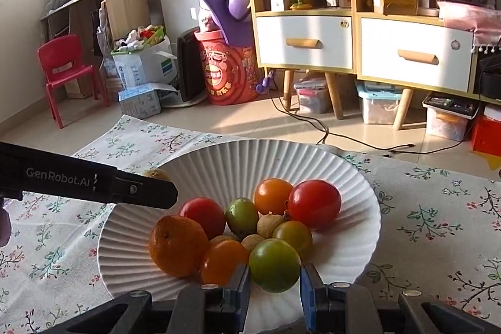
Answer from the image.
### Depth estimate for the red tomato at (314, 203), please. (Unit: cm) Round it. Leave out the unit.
22

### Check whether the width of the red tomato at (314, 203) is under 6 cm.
Yes

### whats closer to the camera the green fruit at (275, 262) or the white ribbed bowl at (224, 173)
green fruit

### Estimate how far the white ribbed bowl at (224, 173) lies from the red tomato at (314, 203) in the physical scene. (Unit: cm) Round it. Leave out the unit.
11

